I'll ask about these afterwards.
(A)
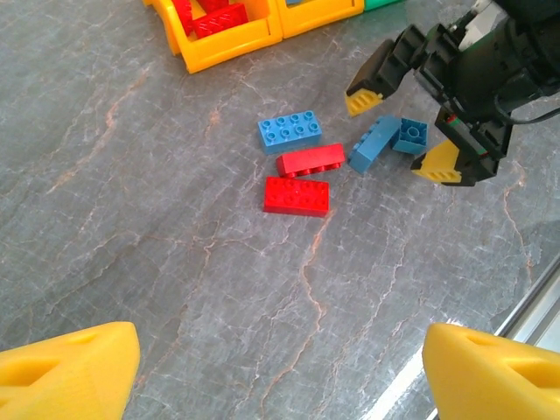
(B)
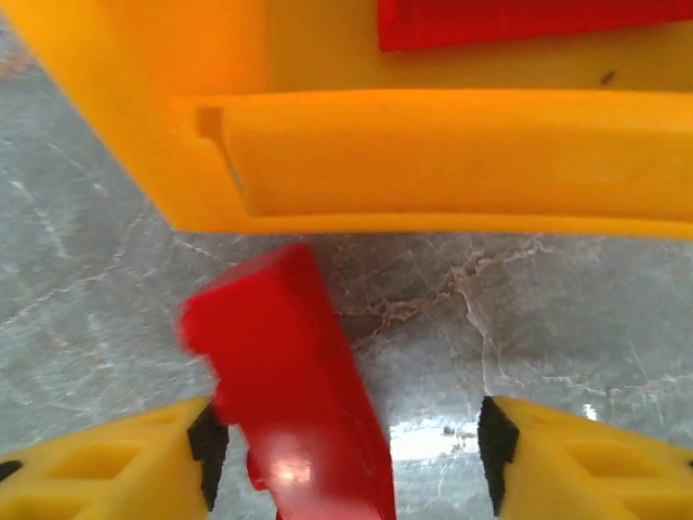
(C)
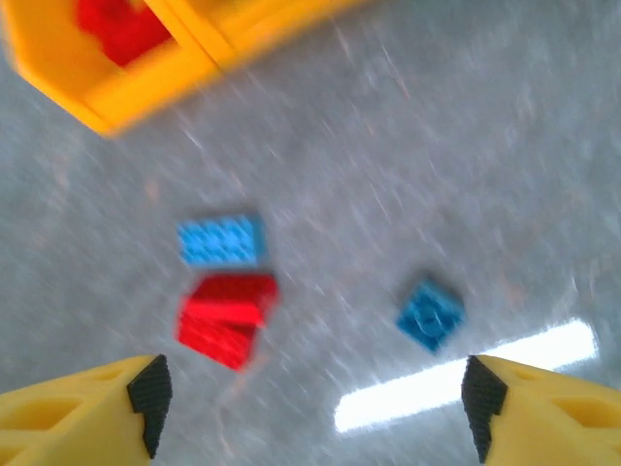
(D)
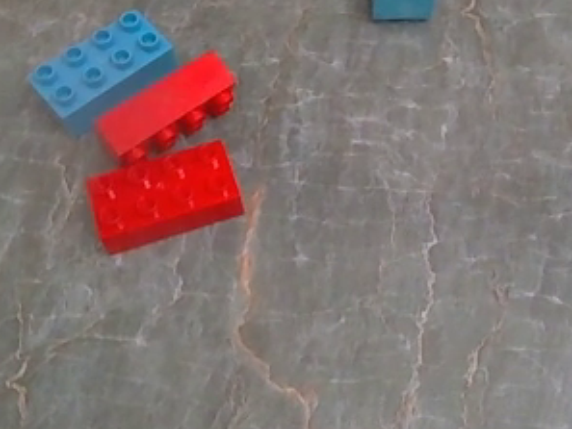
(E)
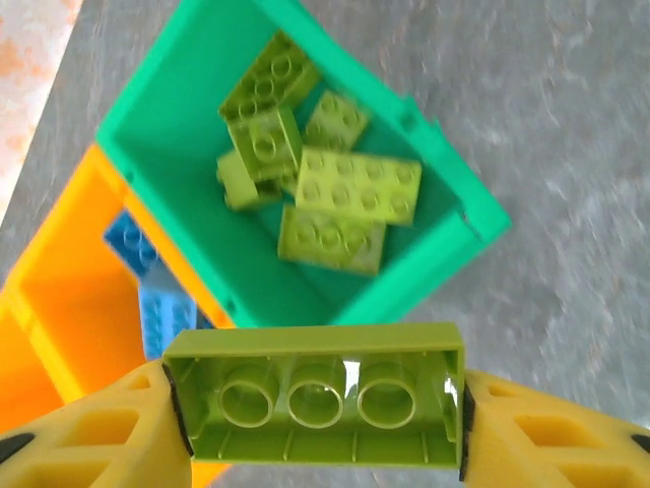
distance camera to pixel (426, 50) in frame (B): 9.2 cm
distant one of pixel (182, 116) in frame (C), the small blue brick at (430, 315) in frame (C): pixel (182, 116) in frame (C)
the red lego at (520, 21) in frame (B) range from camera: 7.9 cm
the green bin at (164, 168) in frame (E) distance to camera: 22.3 cm
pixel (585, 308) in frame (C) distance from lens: 21.7 cm
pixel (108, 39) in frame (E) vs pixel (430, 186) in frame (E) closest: pixel (430, 186) in frame (E)
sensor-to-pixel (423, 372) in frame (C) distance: 25.8 cm
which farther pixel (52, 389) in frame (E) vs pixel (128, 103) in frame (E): pixel (52, 389) in frame (E)
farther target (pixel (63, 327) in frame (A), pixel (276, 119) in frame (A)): pixel (276, 119) in frame (A)
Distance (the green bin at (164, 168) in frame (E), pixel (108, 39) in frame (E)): 17.4 cm
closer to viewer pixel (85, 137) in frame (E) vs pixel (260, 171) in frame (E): pixel (260, 171) in frame (E)
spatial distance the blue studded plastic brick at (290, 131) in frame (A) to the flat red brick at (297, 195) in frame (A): 7.2 cm
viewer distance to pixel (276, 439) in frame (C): 31.0 cm
